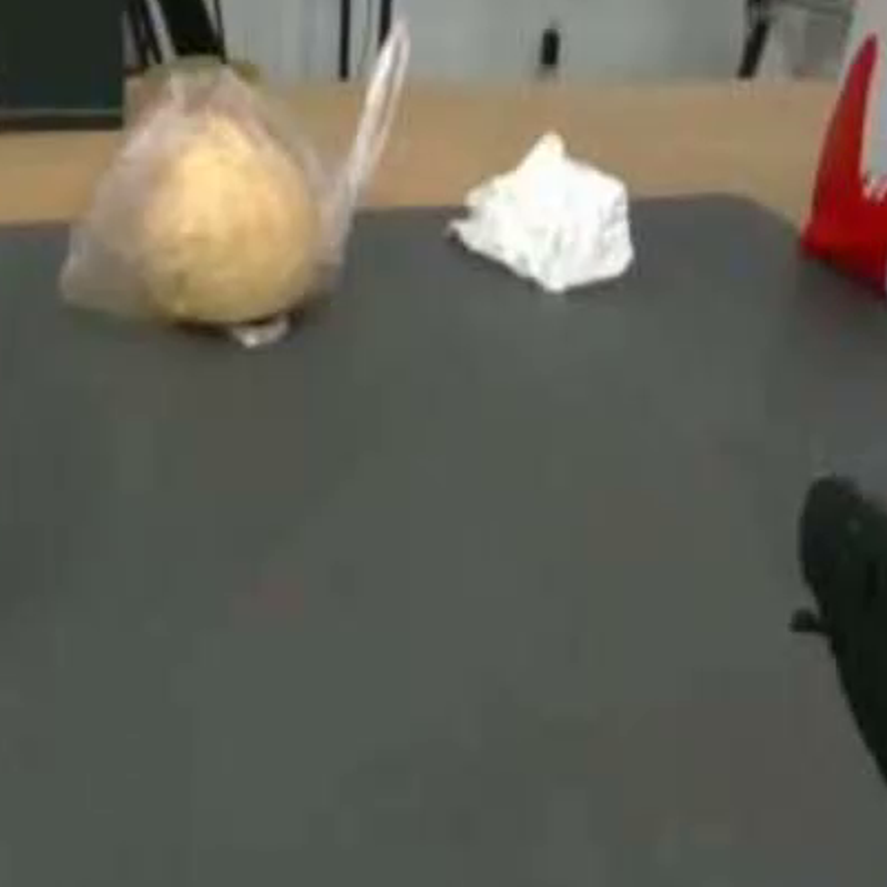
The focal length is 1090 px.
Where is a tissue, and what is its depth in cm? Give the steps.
Location: (551, 216)
Endpoints: (494, 178), (623, 272)
Span in the image = √((623 - 494)² + (272 - 178)²) = 160 px
True span ≈ 6.9 cm
Depth = focal length × true span / span in the image = 1090 × 6.9 / 160 = 47.0 cm
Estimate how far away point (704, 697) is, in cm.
27.6
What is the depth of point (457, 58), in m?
3.472
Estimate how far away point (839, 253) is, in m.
0.513
